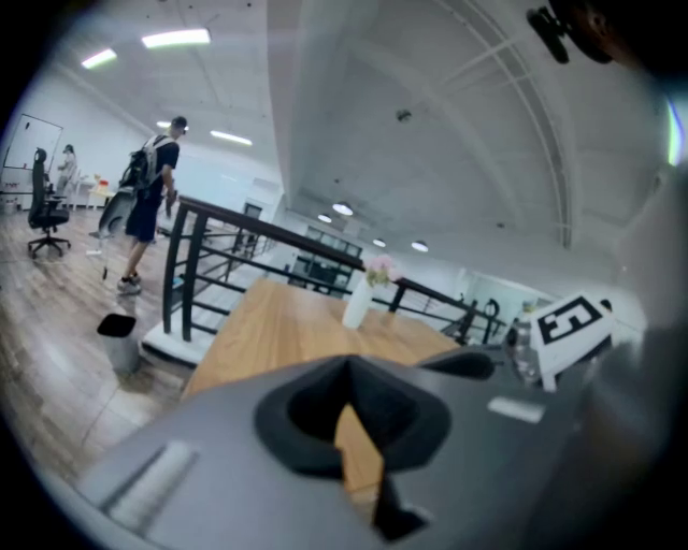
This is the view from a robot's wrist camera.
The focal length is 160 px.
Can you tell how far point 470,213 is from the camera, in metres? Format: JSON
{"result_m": 3.64}

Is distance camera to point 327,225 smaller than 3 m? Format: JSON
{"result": false}

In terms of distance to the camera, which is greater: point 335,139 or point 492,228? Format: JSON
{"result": "point 492,228"}

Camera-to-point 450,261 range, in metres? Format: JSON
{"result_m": 5.73}

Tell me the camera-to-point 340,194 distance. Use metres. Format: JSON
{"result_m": 5.17}

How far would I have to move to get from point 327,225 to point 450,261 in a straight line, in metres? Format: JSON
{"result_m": 5.34}

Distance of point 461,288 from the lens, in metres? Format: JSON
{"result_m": 5.30}

